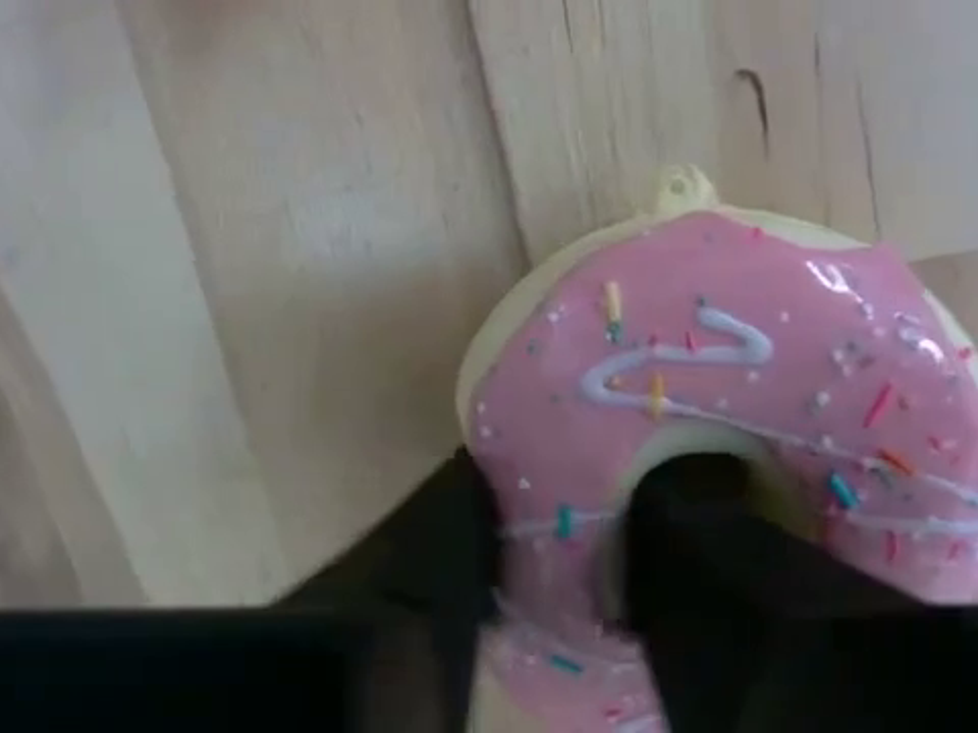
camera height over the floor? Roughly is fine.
114 mm
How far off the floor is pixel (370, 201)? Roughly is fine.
0 mm
